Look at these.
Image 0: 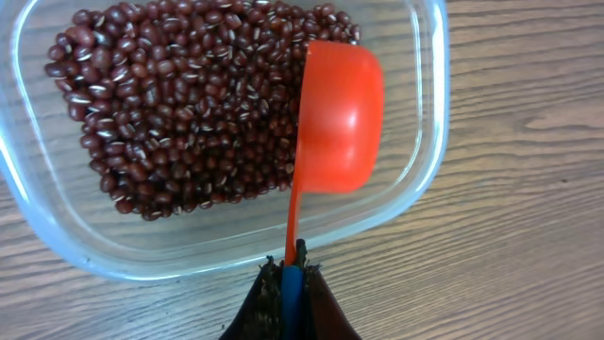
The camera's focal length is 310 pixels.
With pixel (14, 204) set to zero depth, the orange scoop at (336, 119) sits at -40 mm.
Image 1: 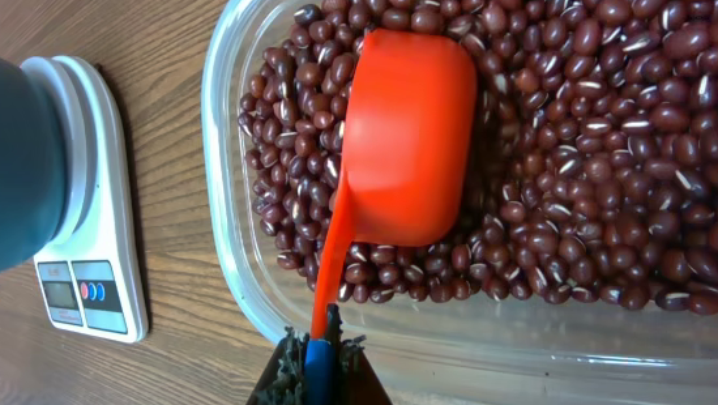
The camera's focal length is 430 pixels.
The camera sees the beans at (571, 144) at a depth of 119 mm.
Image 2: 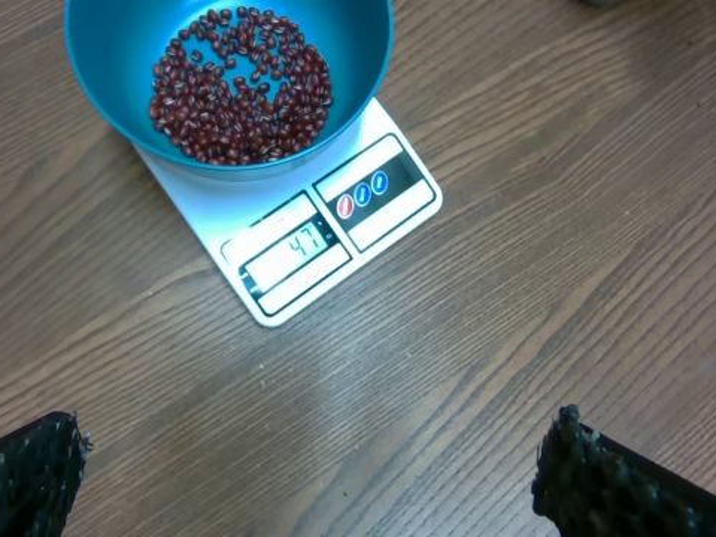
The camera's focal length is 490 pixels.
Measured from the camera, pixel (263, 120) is 296 mm away.
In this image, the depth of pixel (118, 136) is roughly 324 mm.
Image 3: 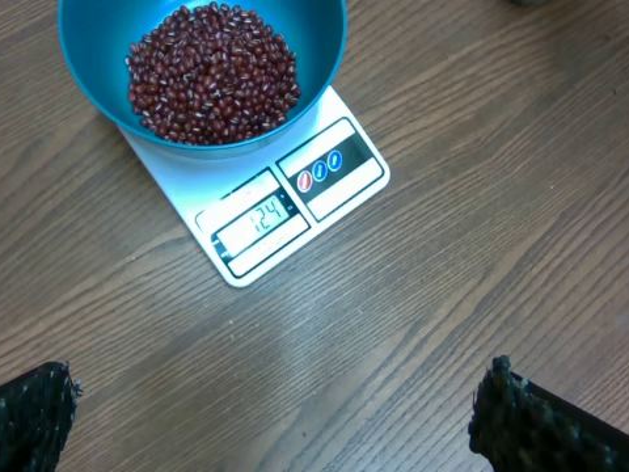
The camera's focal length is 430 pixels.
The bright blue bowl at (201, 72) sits 284 mm from the camera.
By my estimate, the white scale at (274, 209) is 315 mm from the camera.
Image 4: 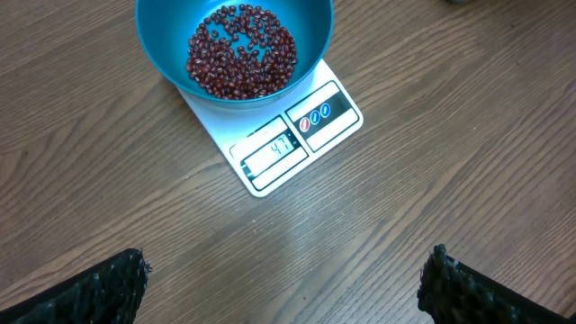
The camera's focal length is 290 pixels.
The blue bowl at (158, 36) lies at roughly 261 mm from the camera.
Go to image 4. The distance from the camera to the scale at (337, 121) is 326 mm.
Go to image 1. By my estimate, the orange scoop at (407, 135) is 103 mm from the camera.
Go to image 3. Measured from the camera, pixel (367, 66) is 367 mm away.
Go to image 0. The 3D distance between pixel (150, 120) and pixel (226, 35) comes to 49 mm.
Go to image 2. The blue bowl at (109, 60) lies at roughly 258 mm from the camera.
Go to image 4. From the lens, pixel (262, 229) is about 316 mm away.
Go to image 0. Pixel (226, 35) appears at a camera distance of 134 mm.
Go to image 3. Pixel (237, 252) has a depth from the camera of 307 mm.
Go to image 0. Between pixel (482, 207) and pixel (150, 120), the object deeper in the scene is pixel (482, 207).
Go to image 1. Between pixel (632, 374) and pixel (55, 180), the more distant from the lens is pixel (55, 180).
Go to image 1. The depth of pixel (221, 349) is 253 mm.
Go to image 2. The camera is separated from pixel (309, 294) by 310 mm.
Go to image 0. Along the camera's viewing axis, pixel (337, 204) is 211 mm out.
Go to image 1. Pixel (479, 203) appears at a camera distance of 126 mm.
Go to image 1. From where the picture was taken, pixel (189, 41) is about 255 mm away.
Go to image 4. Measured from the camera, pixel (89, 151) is 317 mm away.
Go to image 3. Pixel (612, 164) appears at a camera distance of 384 mm.
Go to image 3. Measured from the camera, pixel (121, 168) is 321 mm away.
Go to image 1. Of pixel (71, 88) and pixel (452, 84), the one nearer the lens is pixel (452, 84).
